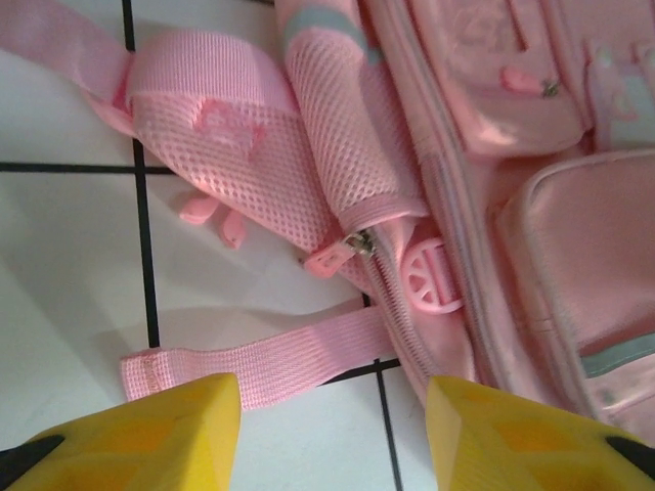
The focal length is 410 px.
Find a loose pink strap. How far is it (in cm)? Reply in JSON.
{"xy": [257, 364], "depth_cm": 15.6}
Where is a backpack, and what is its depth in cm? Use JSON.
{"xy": [573, 235], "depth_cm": 19.1}
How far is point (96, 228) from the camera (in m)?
0.157
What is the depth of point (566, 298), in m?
0.178
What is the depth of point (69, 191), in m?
0.155
